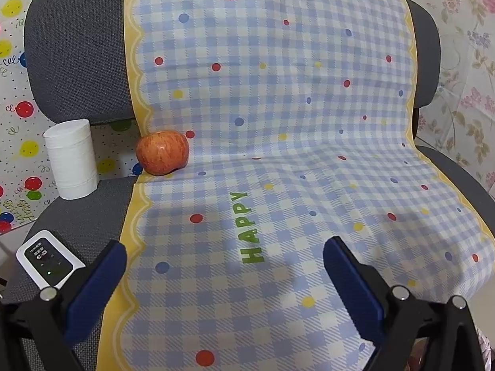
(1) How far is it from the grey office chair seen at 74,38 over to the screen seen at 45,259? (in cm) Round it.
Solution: About 30 centimeters, straight-line.
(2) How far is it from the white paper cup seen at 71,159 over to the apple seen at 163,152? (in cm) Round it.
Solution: About 13 centimeters, straight-line.
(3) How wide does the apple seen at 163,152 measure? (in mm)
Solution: roughly 80 millimeters
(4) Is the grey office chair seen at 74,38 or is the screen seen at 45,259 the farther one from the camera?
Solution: I'd go with the grey office chair.
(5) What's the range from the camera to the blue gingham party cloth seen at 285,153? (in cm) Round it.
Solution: The blue gingham party cloth seen at 285,153 sits about 42 centimeters away.
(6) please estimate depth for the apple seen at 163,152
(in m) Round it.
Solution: Roughly 0.34 meters from the viewpoint.
